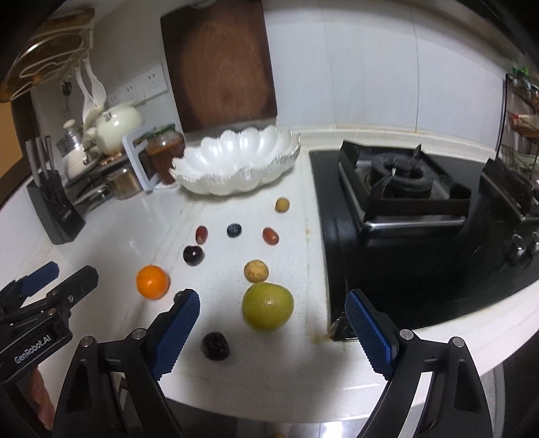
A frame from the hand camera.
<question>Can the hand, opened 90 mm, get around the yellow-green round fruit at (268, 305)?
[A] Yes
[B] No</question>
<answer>A</answer>
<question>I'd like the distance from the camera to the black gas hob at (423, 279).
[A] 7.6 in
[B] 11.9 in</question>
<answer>A</answer>
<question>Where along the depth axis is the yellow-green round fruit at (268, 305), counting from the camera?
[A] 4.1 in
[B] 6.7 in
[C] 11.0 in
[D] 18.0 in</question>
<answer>B</answer>
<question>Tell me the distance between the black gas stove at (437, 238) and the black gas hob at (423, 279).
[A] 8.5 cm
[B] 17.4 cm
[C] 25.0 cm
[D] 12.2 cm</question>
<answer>A</answer>
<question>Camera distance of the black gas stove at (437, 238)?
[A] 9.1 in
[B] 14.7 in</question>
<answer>A</answer>
